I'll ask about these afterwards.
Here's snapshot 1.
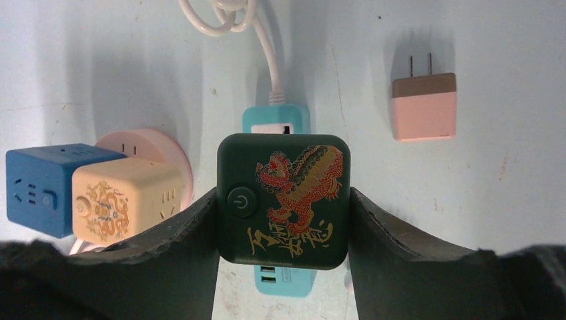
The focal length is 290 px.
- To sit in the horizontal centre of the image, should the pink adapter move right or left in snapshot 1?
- right
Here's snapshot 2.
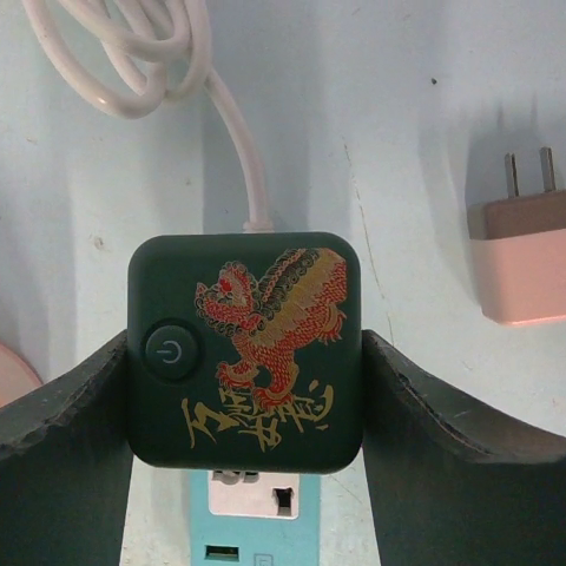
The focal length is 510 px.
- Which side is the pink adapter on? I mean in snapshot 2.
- right
